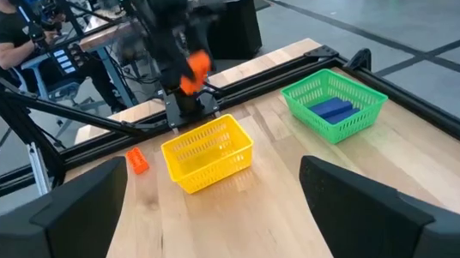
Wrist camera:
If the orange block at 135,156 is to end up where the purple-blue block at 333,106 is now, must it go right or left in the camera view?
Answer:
right
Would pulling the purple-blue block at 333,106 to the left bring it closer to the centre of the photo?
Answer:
yes
